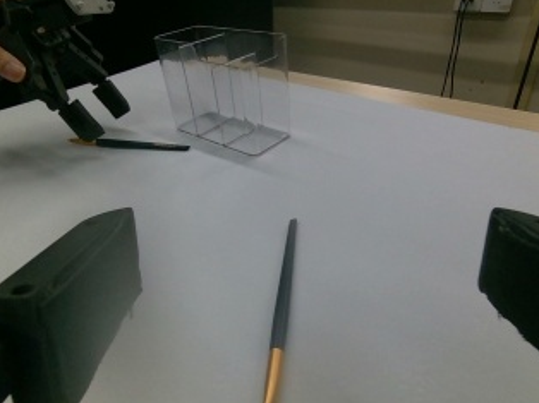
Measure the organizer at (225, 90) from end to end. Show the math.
Real span: about 12.3 cm
Opposite edges: (220, 28), (225, 146)
Span in the image = sqrt((225 - 220)^2 + (146 - 28)^2) = 118 px
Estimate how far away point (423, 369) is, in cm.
17.6
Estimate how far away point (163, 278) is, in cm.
23.8
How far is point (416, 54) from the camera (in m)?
1.480
